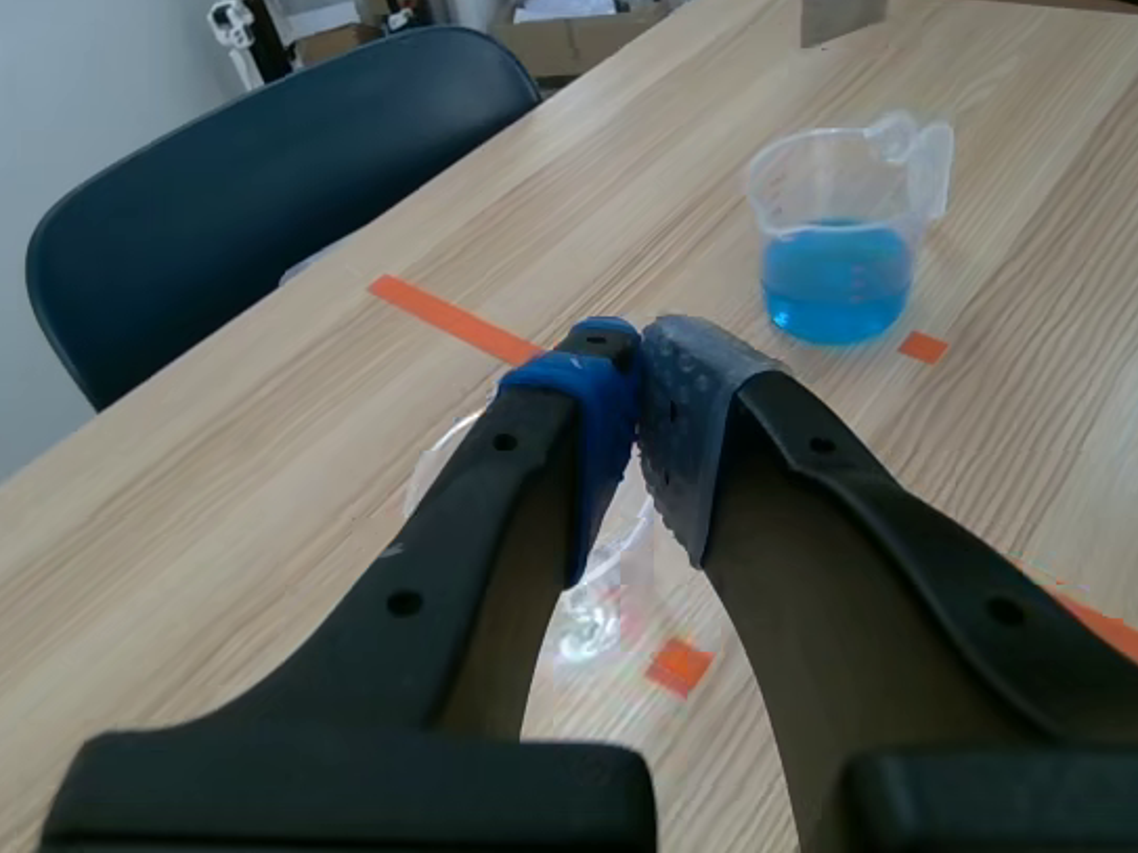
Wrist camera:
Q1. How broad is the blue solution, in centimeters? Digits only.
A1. 7.3

